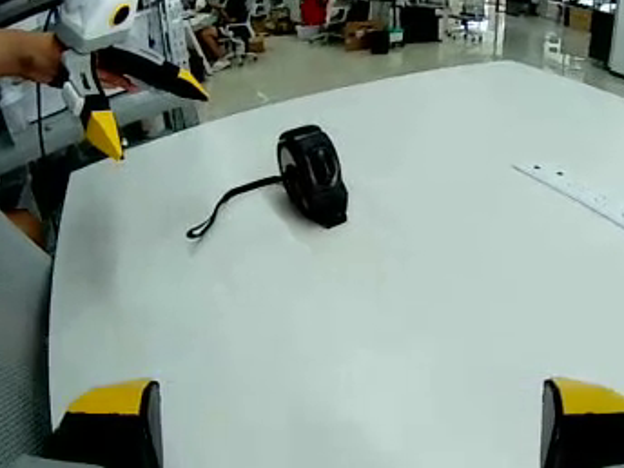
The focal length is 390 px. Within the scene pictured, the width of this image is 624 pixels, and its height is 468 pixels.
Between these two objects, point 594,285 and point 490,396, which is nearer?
point 490,396

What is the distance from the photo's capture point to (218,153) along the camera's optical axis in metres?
0.563

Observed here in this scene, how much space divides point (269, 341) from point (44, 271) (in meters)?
0.304

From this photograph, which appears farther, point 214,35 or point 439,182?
point 214,35

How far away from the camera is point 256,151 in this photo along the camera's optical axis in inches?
21.88

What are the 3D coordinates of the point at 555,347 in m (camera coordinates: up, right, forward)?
(-0.090, 0.180, 0.237)

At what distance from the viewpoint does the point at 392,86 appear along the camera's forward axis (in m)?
0.770

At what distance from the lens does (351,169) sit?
481mm

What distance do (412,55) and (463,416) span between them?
4600 millimetres

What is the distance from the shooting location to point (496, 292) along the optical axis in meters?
0.291

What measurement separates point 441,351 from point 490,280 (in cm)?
8.9

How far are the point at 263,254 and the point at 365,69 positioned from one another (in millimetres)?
3671

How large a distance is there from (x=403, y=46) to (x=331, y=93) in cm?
447.4

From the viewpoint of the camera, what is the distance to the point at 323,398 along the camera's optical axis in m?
0.239

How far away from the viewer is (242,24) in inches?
160.96

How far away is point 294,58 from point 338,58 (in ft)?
1.793

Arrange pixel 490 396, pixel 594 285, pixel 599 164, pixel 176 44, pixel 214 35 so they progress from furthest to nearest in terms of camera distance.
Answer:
pixel 214 35, pixel 176 44, pixel 599 164, pixel 594 285, pixel 490 396

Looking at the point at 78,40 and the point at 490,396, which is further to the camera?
the point at 78,40

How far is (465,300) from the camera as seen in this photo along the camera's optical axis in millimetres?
290

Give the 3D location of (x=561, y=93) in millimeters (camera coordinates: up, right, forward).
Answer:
(328, 584, 721)

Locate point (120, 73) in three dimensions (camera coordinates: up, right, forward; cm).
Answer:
(17.3, -21.9, 36.4)

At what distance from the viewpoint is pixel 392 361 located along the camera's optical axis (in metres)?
0.256

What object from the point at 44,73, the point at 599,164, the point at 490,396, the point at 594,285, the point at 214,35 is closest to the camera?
the point at 490,396
